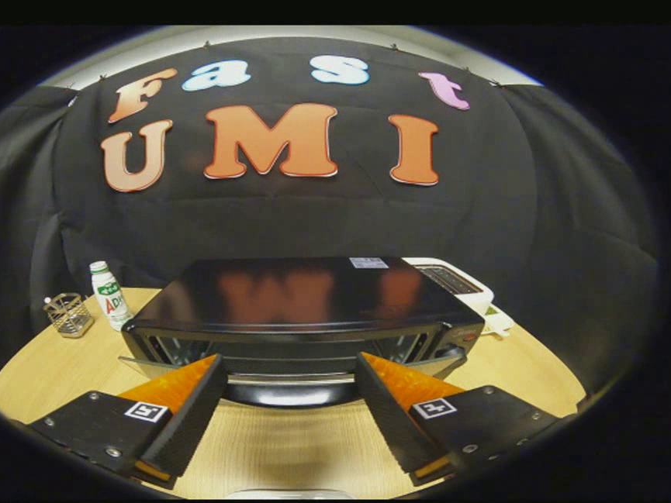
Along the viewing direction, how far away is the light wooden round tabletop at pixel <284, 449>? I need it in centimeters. about 20.4 centimeters
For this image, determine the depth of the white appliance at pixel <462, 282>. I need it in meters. about 0.479 meters
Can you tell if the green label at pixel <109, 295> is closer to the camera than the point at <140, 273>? yes
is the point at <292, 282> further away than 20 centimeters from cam yes
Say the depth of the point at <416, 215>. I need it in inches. about 32.4 inches
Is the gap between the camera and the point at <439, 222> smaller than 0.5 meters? no
